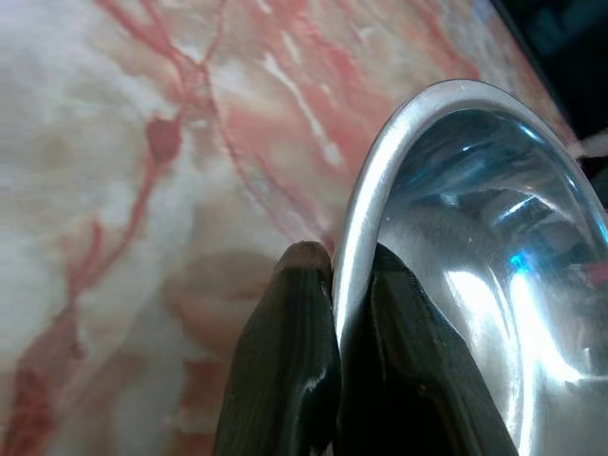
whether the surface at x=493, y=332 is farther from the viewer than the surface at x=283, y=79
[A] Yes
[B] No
[B]
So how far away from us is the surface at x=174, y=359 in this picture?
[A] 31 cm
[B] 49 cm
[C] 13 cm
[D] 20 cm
[C]
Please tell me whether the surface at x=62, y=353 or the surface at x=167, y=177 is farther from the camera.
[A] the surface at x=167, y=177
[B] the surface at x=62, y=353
[A]
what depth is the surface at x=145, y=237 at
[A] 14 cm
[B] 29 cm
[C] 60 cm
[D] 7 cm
[A]
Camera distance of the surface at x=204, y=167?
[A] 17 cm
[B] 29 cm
[A]
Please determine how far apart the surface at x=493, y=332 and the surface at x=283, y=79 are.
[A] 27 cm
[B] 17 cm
[B]
